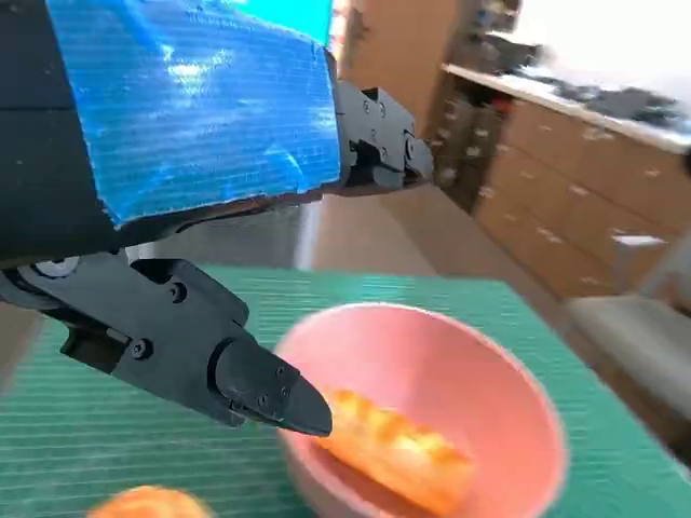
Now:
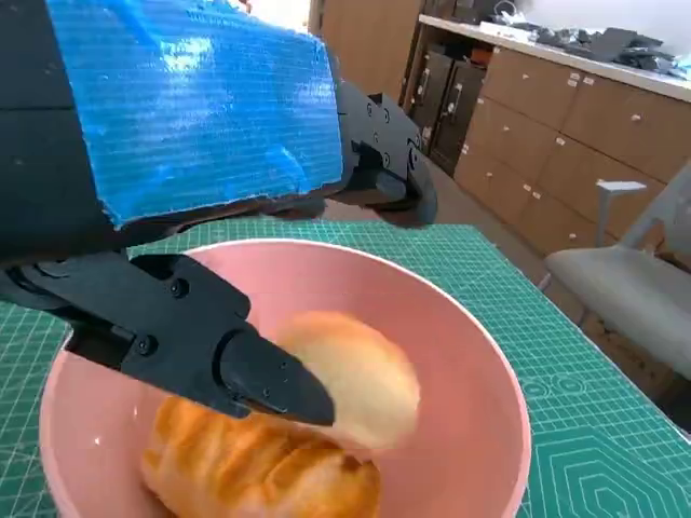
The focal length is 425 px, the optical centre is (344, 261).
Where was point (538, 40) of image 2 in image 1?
[559, 94]
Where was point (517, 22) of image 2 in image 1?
[539, 75]
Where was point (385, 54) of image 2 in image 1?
[410, 99]
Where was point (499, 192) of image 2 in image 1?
[518, 235]
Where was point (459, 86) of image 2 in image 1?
[481, 132]
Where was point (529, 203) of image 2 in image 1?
[547, 245]
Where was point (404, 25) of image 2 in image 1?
[429, 73]
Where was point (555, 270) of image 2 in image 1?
[575, 316]
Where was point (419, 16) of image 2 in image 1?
[441, 64]
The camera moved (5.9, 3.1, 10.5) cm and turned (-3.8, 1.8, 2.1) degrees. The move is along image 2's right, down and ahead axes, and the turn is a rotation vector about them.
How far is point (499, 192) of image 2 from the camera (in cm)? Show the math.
Same point in image 1: (518, 235)
Lens distortion: small
With the camera's turn undone = (518, 235) rotated by (3.8, -1.8, -2.1) degrees = (502, 201)
Shift in y = 201 - 192 = 9 px, too small to triangulate
Depth by eye ≈ 222.5 cm
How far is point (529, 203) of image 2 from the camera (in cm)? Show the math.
Same point in image 1: (547, 245)
Lens distortion: small
With the camera's turn undone = (547, 245) rotated by (3.8, -1.8, -2.1) degrees = (531, 210)
Shift in y = 210 - 203 = 7 px, too small to triangulate
Depth by eye ≈ 203.5 cm
